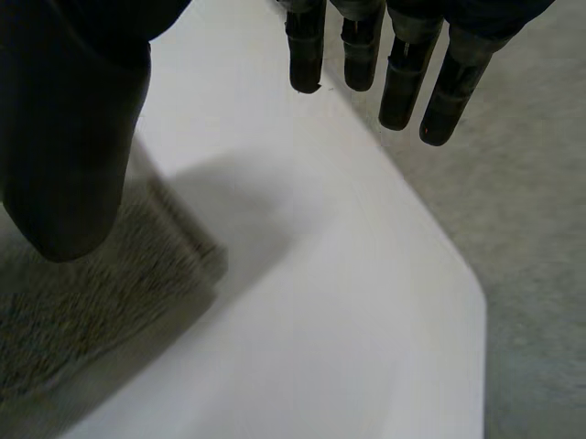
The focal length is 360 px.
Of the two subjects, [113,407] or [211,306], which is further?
[211,306]

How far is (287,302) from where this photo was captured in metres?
0.261

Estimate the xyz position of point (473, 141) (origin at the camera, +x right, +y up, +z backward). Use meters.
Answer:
(0.251, 0.103, -0.489)

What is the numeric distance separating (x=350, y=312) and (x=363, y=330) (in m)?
0.019

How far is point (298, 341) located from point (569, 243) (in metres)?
0.442

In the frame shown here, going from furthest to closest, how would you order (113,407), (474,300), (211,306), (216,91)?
(474,300)
(216,91)
(211,306)
(113,407)

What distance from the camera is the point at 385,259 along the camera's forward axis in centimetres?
39.0

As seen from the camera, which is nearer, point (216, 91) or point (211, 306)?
point (211, 306)

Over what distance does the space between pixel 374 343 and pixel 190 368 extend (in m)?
0.172

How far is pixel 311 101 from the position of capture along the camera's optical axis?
46.3 cm

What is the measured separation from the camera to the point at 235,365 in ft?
0.685

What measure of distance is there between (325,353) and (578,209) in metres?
0.415

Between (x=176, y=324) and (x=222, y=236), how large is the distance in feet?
0.235

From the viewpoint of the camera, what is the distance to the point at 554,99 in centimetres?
43.0

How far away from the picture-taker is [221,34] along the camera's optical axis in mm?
394

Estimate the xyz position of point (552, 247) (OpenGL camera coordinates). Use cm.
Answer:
(36.4, -4.3, -49.5)

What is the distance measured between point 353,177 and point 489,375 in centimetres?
46.5

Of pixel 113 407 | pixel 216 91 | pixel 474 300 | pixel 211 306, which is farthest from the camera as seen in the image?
pixel 474 300

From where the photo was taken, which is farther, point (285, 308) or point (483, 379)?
point (483, 379)

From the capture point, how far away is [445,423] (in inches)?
12.94

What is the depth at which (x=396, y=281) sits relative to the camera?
0.382 metres

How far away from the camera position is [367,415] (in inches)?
10.38

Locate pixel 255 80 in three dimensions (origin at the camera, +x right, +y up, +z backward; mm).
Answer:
(-38, 149, -392)
